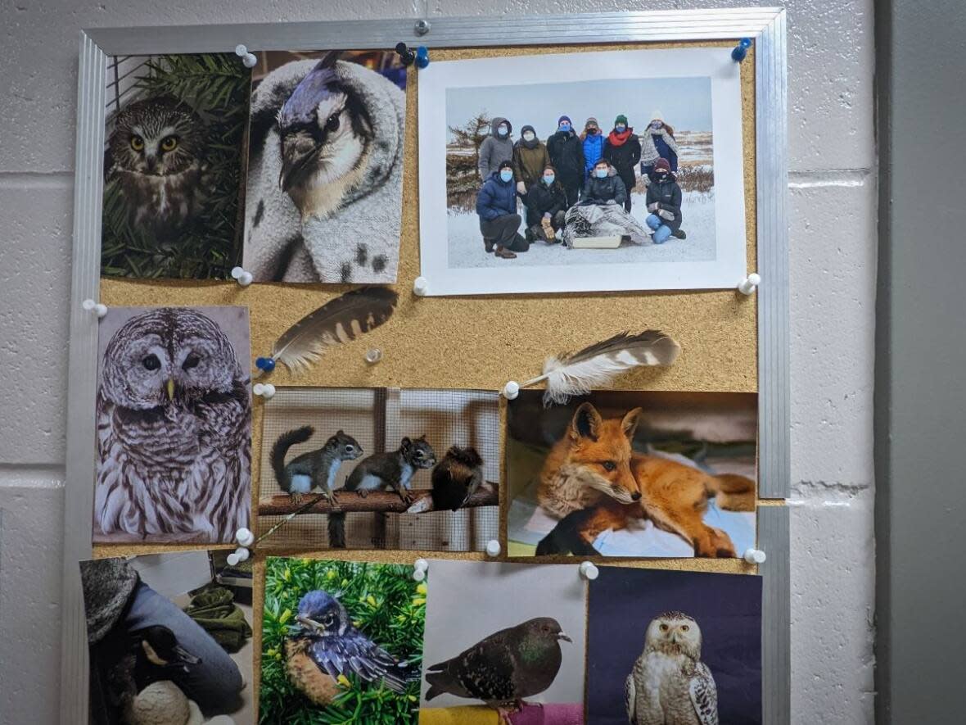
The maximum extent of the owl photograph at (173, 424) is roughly 14.9 cm.
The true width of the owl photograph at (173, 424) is 9.8 cm.
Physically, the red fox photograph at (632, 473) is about 15.3 cm in length.
